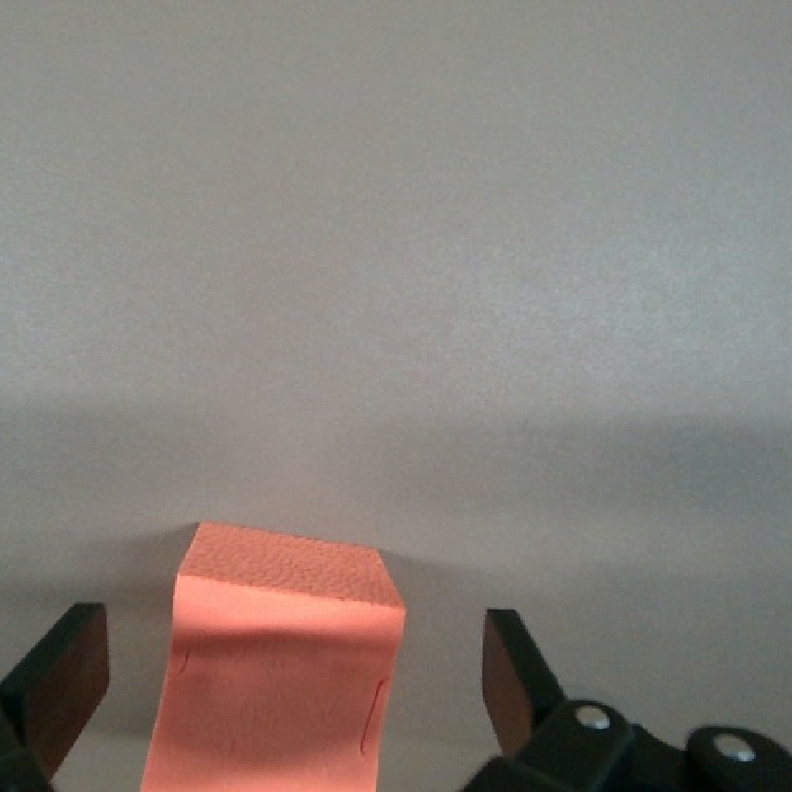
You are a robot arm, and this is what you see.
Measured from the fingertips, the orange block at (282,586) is 2.1 cm away.
